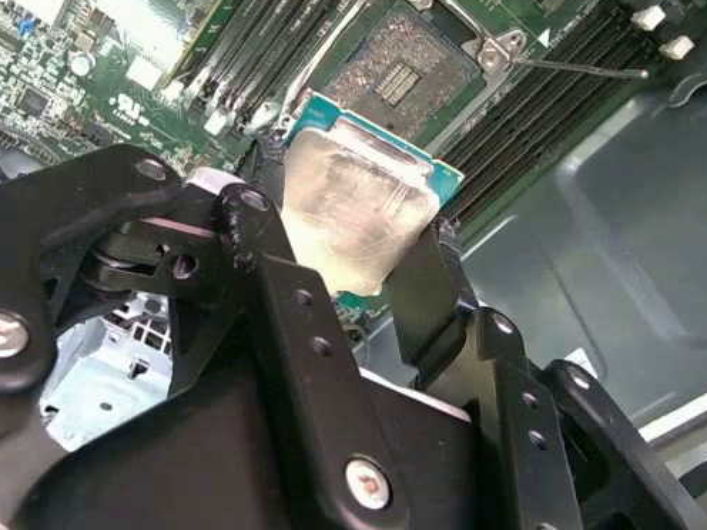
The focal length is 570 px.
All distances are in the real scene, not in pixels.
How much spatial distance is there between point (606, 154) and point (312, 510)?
0.847 ft

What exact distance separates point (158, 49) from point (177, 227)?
0.177 meters

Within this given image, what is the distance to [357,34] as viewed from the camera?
24.3cm

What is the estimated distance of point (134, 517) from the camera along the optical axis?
5.4 centimetres

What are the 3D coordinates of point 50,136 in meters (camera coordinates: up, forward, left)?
(0.064, 0.266, 0.150)

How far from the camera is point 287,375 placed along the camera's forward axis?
0.072 meters

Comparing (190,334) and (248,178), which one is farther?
(248,178)

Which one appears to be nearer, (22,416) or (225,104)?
(22,416)

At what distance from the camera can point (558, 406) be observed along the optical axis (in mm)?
111

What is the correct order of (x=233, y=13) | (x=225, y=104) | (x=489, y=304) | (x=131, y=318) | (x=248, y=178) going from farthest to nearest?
1. (x=131, y=318)
2. (x=489, y=304)
3. (x=225, y=104)
4. (x=233, y=13)
5. (x=248, y=178)

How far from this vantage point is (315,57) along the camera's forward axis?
0.249m

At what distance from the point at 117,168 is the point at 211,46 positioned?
166 mm

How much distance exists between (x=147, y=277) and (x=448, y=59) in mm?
194

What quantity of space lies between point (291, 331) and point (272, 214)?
39 millimetres

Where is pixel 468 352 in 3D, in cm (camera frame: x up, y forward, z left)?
(-1.7, 11.4, -2.2)

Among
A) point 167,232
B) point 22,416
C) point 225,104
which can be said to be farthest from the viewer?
point 225,104

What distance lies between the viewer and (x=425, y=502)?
0.075m

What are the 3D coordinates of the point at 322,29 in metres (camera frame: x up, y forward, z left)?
(0.103, 0.242, 0.013)

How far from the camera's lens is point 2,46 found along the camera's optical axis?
0.239 metres

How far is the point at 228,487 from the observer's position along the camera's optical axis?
6.2cm

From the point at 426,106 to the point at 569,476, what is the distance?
0.207 metres

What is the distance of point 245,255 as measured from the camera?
94mm

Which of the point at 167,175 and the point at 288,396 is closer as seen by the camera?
the point at 288,396
